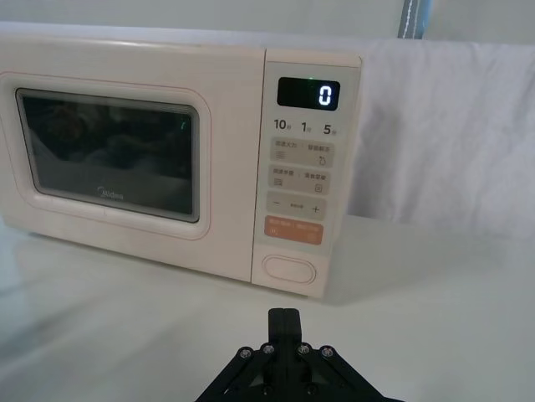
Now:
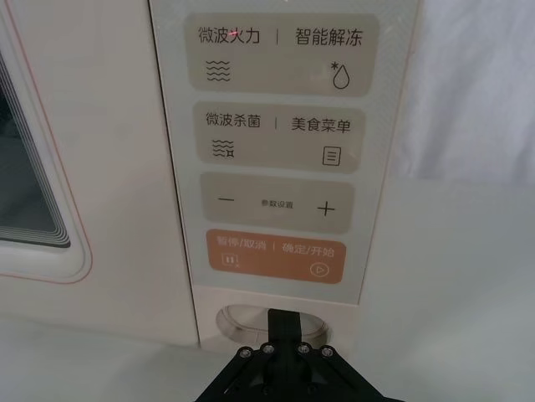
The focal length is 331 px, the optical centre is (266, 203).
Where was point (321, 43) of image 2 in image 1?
[316, 149]
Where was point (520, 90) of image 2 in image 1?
[466, 168]
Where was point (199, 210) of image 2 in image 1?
[264, 206]
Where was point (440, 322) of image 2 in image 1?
[381, 292]
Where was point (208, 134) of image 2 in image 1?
[273, 176]
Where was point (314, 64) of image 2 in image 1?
[313, 156]
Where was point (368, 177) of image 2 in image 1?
[332, 197]
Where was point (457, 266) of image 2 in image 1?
[401, 269]
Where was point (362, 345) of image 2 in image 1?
[335, 296]
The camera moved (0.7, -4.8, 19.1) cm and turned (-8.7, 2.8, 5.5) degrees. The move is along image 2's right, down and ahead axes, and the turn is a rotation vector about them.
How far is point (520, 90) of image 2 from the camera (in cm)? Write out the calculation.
In image 1: (466, 168)
Lens distortion: small
Without the rotation = (466, 168) rotated by (8.7, -2.8, -5.5) degrees = (444, 99)
Disparity in x = 444 - 520 = -76 px
Pixels from centre = 444 - 266 = 178 px
Depth = (focal length × move right - pixels from centre × move ahead) / disparity = (331 × 0.7 - 178 × 19.1) / (-76) = (231.7 - 3399.8) / (-76) = -3168.1 / (-76) = 41.7 cm
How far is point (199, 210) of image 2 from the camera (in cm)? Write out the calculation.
In image 1: (264, 206)
Lens distortion: small
Without the rotation = (264, 206) rotated by (8.7, -2.8, -5.5) degrees = (246, 156)
Disparity in y = 156 - 210 = -54 px
Pixels from centre = 156 - 203 = -47 px
Depth = (focal length × move down - pixels from centre × move ahead) / disparity = (331 × (-4.8) - (-47) × 19.1) / (-54) = (-1588.8 - (-897.7)) / (-54) = -691.1 / (-54) = 12.8 cm
